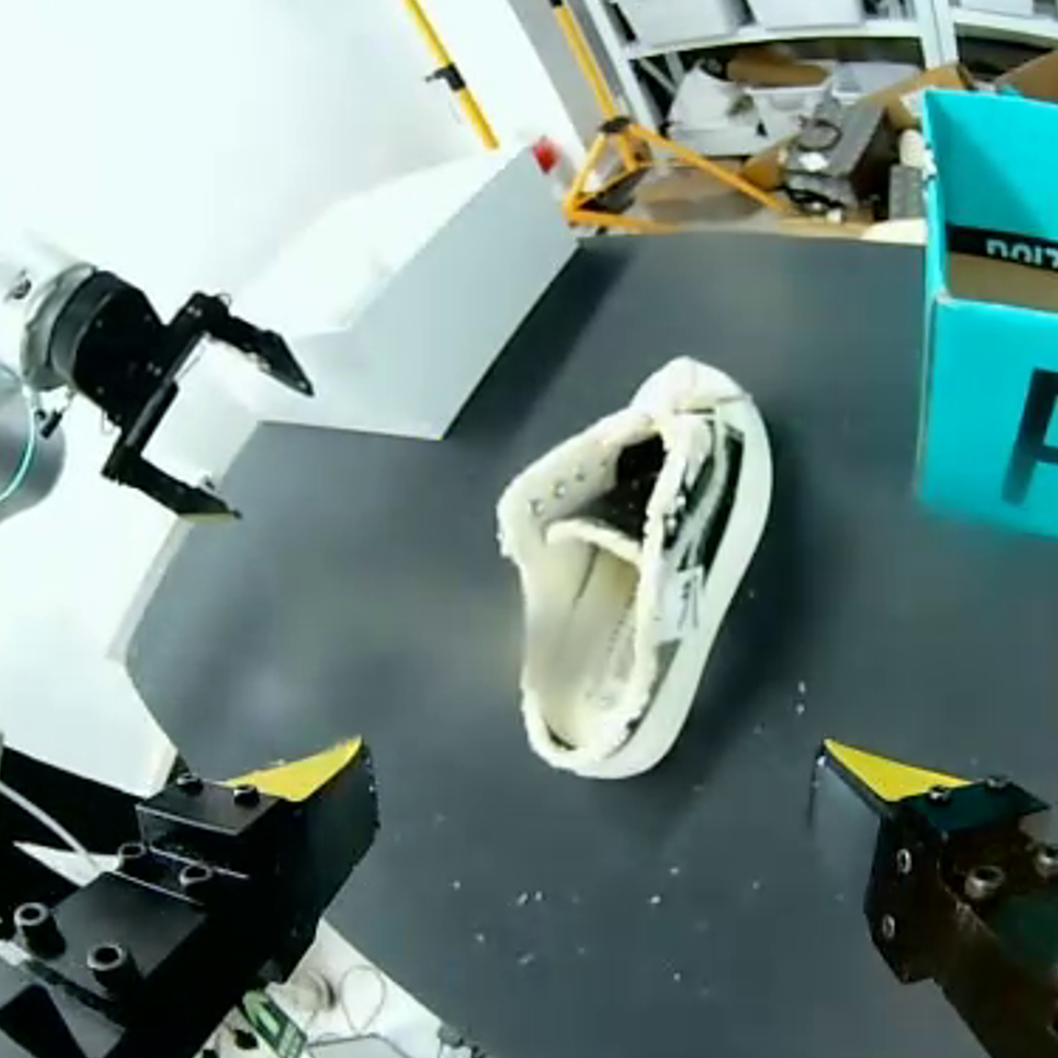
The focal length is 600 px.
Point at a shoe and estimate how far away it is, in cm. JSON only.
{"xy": [641, 551], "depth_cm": 28.0}
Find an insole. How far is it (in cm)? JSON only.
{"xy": [585, 672], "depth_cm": 31.4}
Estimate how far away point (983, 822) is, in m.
0.065
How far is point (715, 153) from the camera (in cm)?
207.1
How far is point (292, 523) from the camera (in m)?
0.549
